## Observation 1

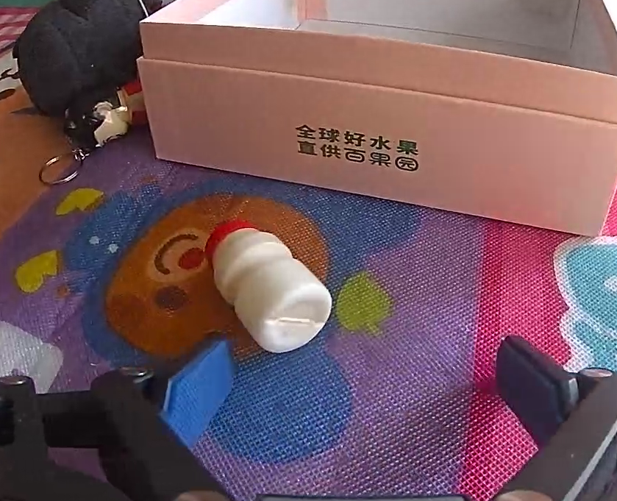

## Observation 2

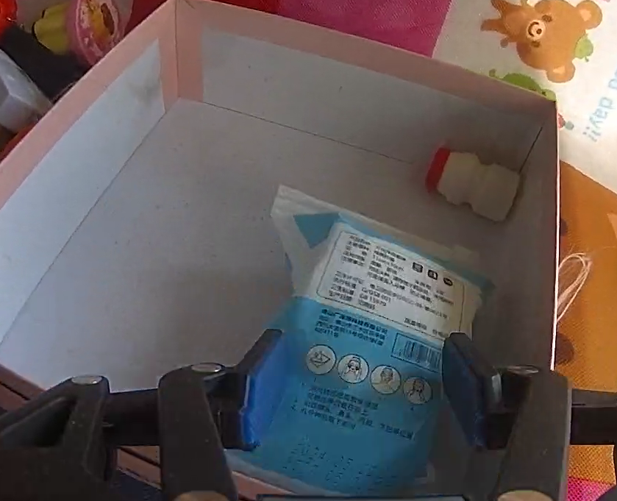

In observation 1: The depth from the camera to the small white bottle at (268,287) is 16 centimetres.
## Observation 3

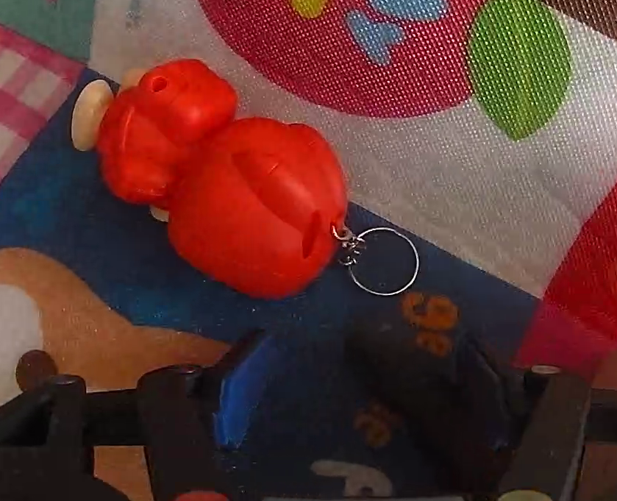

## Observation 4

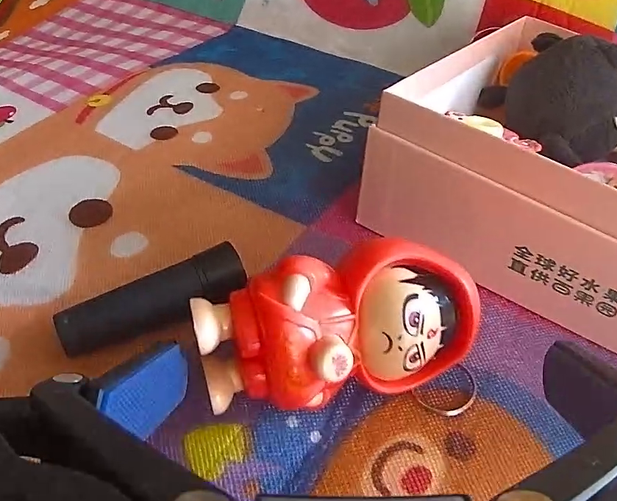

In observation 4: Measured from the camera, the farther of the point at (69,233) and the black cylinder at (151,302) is the point at (69,233).
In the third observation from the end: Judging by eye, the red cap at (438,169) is 27 centimetres from the camera.
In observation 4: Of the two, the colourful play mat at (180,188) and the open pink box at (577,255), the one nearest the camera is the open pink box.
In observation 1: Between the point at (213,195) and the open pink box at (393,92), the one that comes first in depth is the open pink box at (393,92).
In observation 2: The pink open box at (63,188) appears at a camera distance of 22 centimetres.
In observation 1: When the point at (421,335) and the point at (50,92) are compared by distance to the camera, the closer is the point at (421,335).
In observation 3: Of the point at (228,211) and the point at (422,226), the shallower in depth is the point at (228,211).
